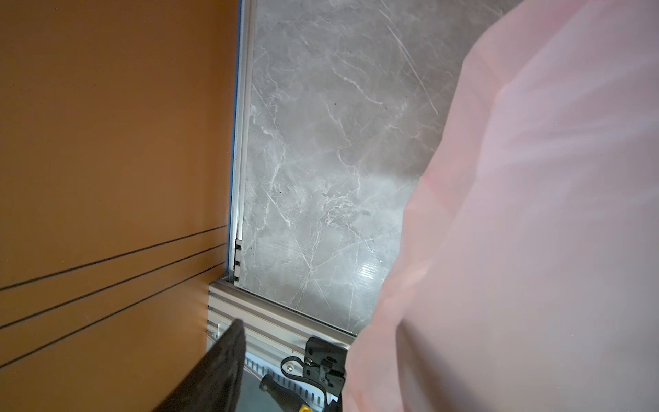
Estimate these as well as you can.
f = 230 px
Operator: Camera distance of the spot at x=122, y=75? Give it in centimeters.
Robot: Roughly 26.4 cm.
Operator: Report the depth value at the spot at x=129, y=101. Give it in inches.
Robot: Estimated at 10.8 in.
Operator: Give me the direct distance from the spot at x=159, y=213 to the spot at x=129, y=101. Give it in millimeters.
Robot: It's about 140 mm.
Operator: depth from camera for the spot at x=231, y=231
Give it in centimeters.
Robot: Maybe 43.6 cm.
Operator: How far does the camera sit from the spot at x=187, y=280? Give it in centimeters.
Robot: The camera is 39.5 cm from the spot at x=187, y=280.
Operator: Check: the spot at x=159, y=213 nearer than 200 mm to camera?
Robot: no
